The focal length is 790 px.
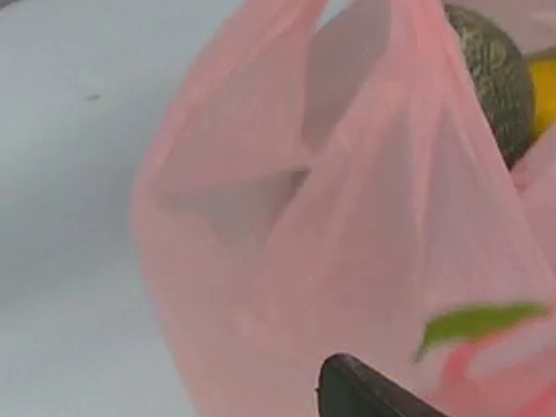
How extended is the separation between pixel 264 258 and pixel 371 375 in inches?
4.49

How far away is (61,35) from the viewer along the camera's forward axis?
21.24 inches

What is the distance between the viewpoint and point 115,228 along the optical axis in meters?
0.476

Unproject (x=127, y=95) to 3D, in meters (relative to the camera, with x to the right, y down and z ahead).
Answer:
(-0.099, -0.074, 0.520)

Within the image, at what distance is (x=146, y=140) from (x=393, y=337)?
1.029ft

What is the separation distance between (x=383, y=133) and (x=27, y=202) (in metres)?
0.331

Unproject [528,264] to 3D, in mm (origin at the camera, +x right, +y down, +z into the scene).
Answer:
(64, 15, 215)

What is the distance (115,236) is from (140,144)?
0.218ft

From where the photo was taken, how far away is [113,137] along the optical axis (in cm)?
50.4

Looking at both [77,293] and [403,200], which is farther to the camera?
[77,293]

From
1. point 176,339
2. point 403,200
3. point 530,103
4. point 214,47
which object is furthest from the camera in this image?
point 530,103

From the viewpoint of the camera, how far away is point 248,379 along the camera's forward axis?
0.282 metres

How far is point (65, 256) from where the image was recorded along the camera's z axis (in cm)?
46.4

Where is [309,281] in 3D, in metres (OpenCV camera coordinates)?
(0.009, 0.021, 0.232)

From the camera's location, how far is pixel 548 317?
0.221 meters

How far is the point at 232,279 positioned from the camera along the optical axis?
266 mm

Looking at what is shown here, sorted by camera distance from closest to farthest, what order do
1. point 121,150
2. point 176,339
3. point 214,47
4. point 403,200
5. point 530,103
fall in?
point 403,200, point 214,47, point 176,339, point 530,103, point 121,150

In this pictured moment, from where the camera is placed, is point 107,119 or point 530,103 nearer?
point 530,103

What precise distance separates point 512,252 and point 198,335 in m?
0.121

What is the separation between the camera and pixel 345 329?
23.1 centimetres

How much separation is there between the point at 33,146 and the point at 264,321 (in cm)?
30.0

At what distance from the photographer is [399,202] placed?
0.208 metres

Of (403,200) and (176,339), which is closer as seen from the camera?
(403,200)
